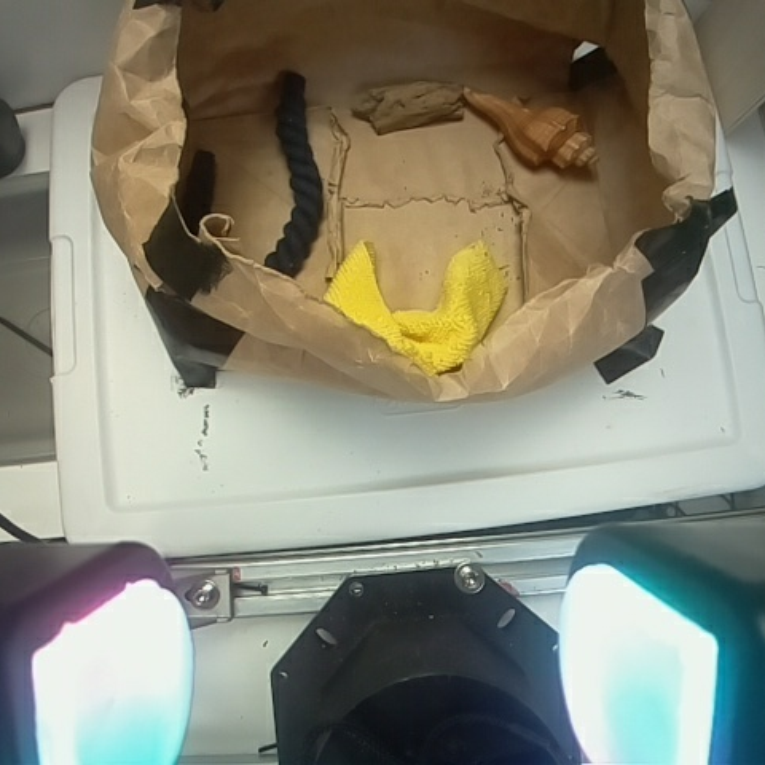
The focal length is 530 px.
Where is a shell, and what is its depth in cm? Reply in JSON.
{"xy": [542, 136], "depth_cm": 28.0}
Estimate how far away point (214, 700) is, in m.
0.289
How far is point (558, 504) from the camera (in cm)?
28.6
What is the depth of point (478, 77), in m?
0.304
